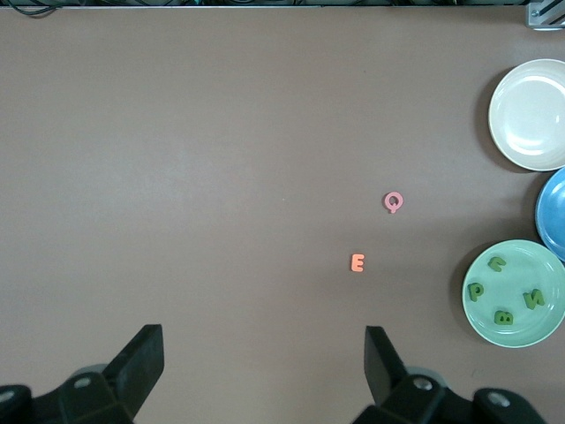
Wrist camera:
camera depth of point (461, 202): 25 in
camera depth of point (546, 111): 25 in
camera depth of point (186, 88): 24 in
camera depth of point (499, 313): 25 in
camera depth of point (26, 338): 25 in
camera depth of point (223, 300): 25 in
